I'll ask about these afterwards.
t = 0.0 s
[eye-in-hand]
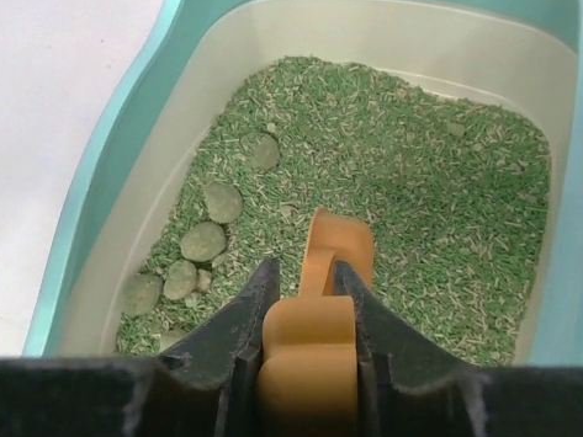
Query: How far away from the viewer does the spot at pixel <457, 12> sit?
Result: 35.8 centimetres.
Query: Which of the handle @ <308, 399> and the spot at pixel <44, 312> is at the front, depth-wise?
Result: The handle @ <308, 399>.
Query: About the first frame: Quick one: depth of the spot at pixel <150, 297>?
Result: 37.9 centimetres.
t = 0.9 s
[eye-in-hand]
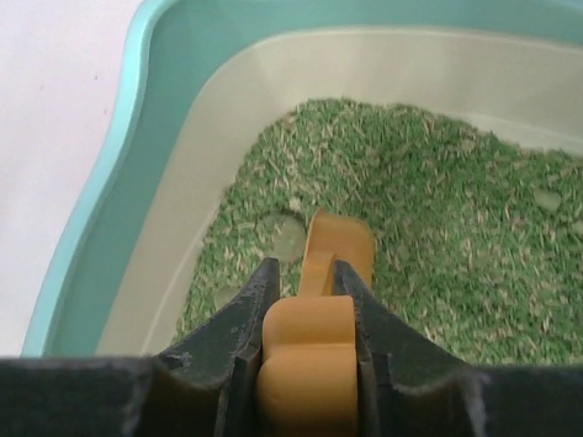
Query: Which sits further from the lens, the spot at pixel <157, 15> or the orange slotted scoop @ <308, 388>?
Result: The spot at pixel <157, 15>.
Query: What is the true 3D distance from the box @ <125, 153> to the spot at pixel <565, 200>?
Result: 25.3 centimetres.
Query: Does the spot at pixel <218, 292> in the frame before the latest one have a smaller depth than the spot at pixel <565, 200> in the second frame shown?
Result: No.
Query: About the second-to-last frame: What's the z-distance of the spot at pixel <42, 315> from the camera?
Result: 29.6 centimetres.
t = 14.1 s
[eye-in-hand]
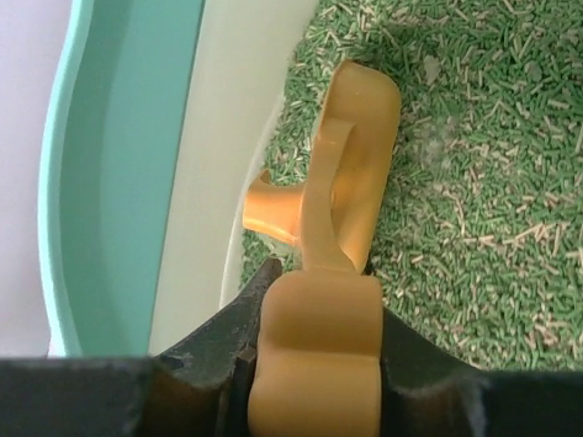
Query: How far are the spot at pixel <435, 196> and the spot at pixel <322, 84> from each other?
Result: 9.1 centimetres.
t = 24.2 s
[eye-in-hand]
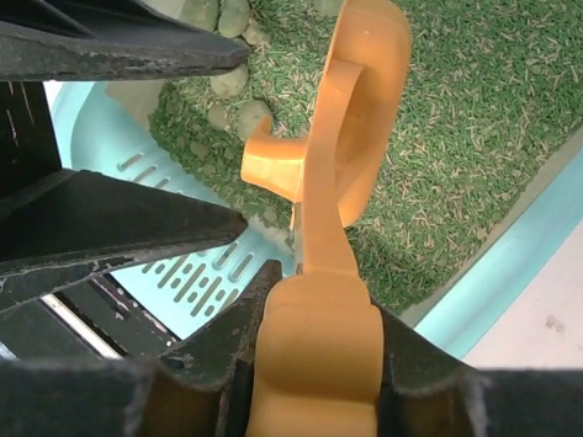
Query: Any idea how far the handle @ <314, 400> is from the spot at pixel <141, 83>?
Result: 36.9 centimetres.
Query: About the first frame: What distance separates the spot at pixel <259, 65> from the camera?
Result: 45.7 centimetres.
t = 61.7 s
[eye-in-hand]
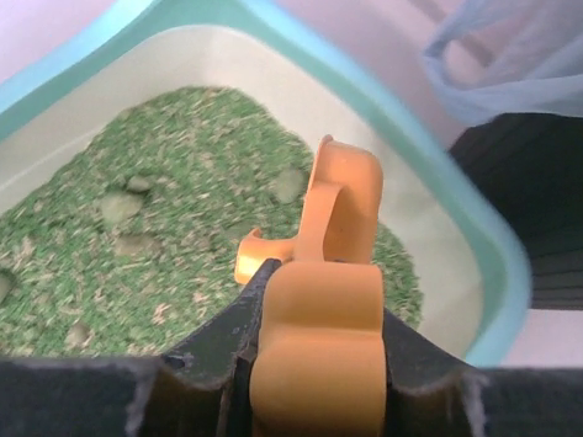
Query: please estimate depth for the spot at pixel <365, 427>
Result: 6.9 centimetres.
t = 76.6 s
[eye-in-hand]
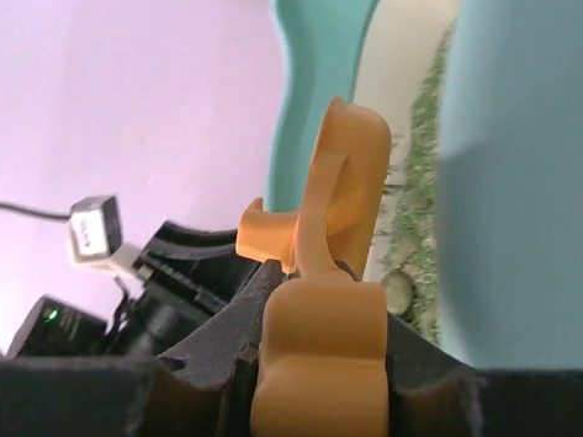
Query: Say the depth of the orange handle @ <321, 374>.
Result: 7.4 centimetres.
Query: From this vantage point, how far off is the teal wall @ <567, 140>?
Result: 12.2 centimetres.
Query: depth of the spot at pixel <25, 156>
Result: 80.2 centimetres.
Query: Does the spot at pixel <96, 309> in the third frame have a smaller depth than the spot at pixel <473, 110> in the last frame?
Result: No.
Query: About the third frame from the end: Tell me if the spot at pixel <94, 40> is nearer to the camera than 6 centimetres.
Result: No.
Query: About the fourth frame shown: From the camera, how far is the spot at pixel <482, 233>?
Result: 36.4 centimetres.
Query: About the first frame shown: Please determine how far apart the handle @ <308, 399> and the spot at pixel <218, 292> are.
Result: 31.2 centimetres.
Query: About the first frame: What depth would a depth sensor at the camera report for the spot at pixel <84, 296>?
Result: 35.1 centimetres.
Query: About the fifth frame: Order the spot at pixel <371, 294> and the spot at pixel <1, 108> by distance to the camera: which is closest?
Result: The spot at pixel <371, 294>.
